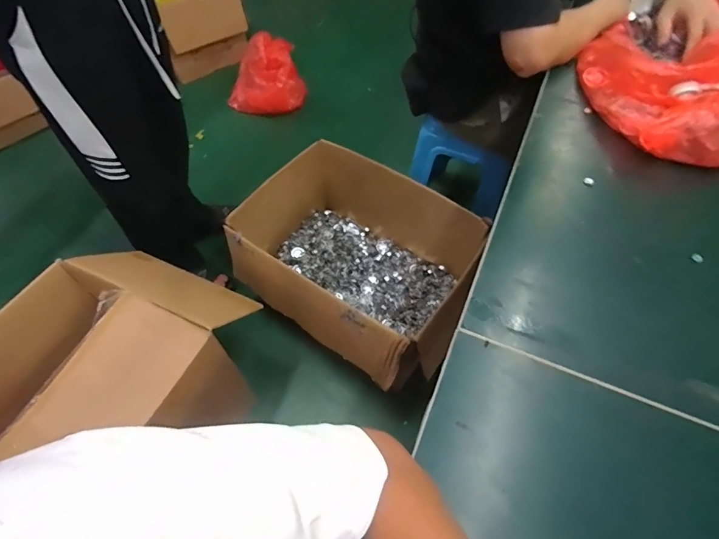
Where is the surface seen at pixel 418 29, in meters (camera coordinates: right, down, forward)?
(0.137, -0.557, 0.930)

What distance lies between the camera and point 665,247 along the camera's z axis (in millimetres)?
516

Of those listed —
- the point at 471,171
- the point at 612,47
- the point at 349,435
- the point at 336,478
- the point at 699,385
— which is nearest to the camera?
the point at 336,478

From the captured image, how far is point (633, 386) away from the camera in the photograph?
0.408m

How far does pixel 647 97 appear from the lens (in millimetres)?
616

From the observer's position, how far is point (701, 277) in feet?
1.589

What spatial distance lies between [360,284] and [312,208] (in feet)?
1.084

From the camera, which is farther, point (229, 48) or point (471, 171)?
point (229, 48)

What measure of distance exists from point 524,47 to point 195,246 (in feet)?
3.805

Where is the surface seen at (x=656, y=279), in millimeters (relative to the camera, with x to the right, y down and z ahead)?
(365, 12, 493)

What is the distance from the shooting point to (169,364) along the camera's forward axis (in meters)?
0.767

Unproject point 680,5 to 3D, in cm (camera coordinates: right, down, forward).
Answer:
(55.5, -45.5, 69.2)

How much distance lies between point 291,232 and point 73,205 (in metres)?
0.854

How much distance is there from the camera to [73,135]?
2.749 ft

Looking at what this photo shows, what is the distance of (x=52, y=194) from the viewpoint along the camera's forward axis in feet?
5.155

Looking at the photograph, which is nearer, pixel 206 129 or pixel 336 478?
pixel 336 478

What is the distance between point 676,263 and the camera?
0.501 meters

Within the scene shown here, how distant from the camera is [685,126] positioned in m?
0.543

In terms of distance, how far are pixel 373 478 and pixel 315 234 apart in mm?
1106

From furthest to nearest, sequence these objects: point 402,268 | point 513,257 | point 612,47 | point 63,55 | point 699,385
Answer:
point 402,268
point 63,55
point 612,47
point 513,257
point 699,385

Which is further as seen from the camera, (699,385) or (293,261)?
(293,261)

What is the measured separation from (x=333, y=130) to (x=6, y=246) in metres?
1.328

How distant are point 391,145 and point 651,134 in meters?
1.382
